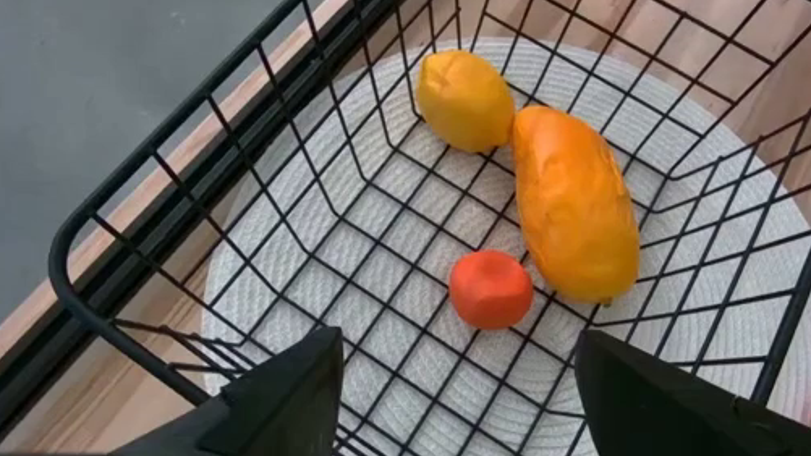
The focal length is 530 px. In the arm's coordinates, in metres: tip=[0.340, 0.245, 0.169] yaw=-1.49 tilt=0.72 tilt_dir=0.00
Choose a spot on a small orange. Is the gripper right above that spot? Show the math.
Small orange: at (488, 288)
Where the gripper would land: (421, 422)
Error right in the image ≈ 0.031 m
Error up in the image ≈ 0.062 m
Image right, in the arm's axes = (cos(yaw), sin(yaw)) = (cos(-1.49), sin(-1.49)) = (0.081, -0.997)
Image up, in the arm's axes = (-sin(yaw), cos(yaw)) = (0.997, 0.081)
Move = error right × image right + error up × image up = 0.031 × (0.081, -0.997) + 0.062 × (0.997, 0.081) = (0.064, -0.026) m
Target = tip + move = (0.340, 0.245) + (0.064, -0.026) = (0.404, 0.219) m
Distance to move = √(0.064² + (-0.026)²) = 0.069 m
Lined up (within 0.02 m)? 0.069 ≥ 0.02, so no
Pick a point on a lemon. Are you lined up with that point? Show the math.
Lemon: at (463, 101)
Where the gripper would land: (421, 422)
Error right in the image ≈ 0.021 m
Error up in the image ≈ 0.173 m
Image right, in the arm's axes = (cos(yaw), sin(yaw)) = (cos(-1.49), sin(-1.49)) = (0.081, -0.997)
Image up, in the arm's axes = (-sin(yaw), cos(yaw)) = (0.997, 0.081)
Move = error right × image right + error up × image up = 0.021 × (0.081, -0.997) + 0.173 × (0.997, 0.081) = (0.174, -0.007) m
Target = tip + move = (0.340, 0.245) + (0.174, -0.007) = (0.514, 0.238) m
Distance to move = √(0.174² + (-0.007)²) = 0.174 m
Lined up (within 0.02 m)? 0.174 ≥ 0.02, so no
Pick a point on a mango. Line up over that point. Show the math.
Mango: at (573, 202)
Where the gripper would land: (421, 422)
Error right in the image ≈ 0.072 m
Error up in the image ≈ 0.100 m
Image right, in the arm's axes = (cos(yaw), sin(yaw)) = (cos(-1.49), sin(-1.49)) = (0.081, -0.997)
Image up, in the arm's axes = (-sin(yaw), cos(yaw)) = (0.997, 0.081)
Move = error right × image right + error up × image up = 0.072 × (0.081, -0.997) + 0.100 × (0.997, 0.081) = (0.106, -0.064) m
Target = tip + move = (0.340, 0.245) + (0.106, -0.064) = (0.446, 0.181) m
Distance to move = √(0.106² + (-0.064)²) = 0.124 m
Already lined up (within 0.02 m)? 0.124 ≥ 0.02, so no
